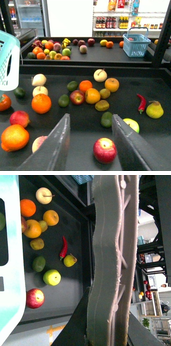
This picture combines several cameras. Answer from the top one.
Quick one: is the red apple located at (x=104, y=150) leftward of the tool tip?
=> no
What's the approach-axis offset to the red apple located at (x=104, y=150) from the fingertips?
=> 0.234 meters
